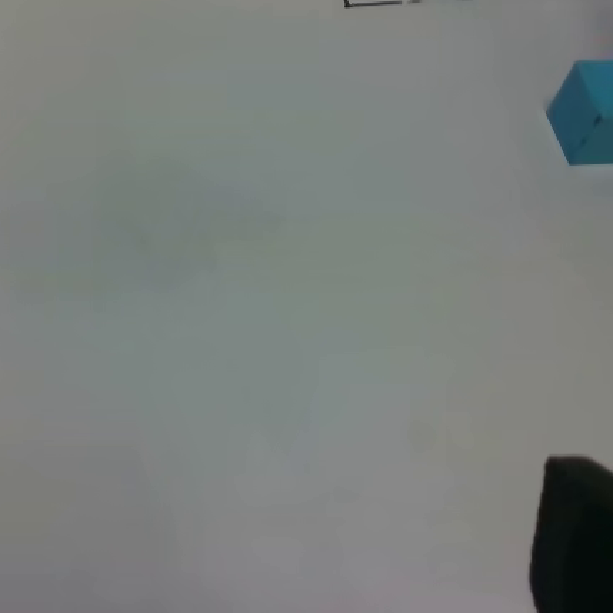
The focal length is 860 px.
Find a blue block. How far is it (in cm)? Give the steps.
Position in the image: (609, 112)
Endpoints: (608, 62), (608, 163)
Apparent size = 163 - 62 = 101 px
Physical size: about 4.8 cm
Distance = focal length * physical size / apparent size = 860 * 4.8 / 101 = 40.9 cm
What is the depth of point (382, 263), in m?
0.39
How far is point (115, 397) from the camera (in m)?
0.34
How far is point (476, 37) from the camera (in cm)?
47.7
